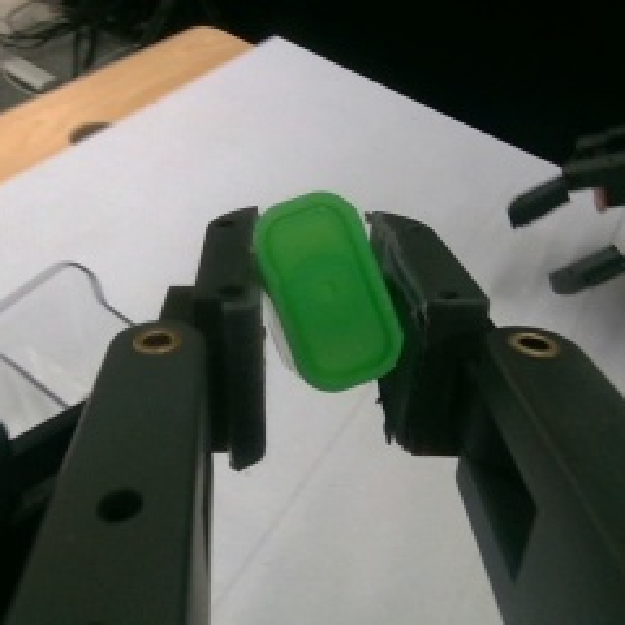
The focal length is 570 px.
How wide is the green highlighter from the gripper's point of view? Roughly is fine.
Answer: 2 cm
What's the z-distance of the green highlighter from the camera?
a. 9 cm b. 4 cm c. 38 cm d. 19 cm
Answer: a
how long is the green highlighter
Roughly is fine.
Answer: 3 cm
